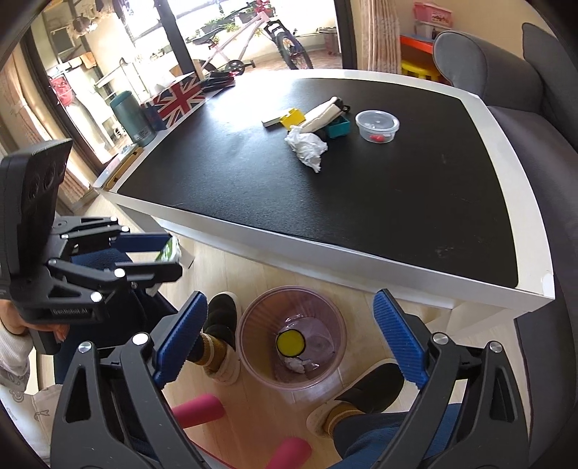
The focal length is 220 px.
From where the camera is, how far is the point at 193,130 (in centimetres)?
40.6

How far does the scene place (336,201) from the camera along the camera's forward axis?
22.3 cm

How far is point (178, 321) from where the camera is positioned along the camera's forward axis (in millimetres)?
83

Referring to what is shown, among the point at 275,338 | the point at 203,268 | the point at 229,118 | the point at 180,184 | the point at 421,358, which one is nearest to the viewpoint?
the point at 421,358

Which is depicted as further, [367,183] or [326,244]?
[367,183]

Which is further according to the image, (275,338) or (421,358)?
(275,338)

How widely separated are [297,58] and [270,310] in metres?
1.805

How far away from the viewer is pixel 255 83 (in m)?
0.505

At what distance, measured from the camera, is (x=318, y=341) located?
537 millimetres

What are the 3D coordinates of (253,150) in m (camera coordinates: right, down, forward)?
(-0.052, -0.122, 0.305)

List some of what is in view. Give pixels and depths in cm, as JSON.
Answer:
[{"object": "Union Jack box", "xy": [179, 97], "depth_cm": 45.2}, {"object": "yellow disc", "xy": [290, 343], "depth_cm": 54.1}, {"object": "teal flask", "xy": [128, 115], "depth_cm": 36.9}, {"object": "bicycle", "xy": [290, 50], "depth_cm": 128.8}]

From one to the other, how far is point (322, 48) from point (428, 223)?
3.014 metres

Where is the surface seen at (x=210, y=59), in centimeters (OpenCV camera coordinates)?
(-58.9, -130.4, 120.0)

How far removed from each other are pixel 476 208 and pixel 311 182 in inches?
7.75

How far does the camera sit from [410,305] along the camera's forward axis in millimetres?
546

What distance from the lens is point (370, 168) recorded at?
9.50 inches

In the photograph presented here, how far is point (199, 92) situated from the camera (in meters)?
0.503

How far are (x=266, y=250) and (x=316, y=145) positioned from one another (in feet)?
0.448
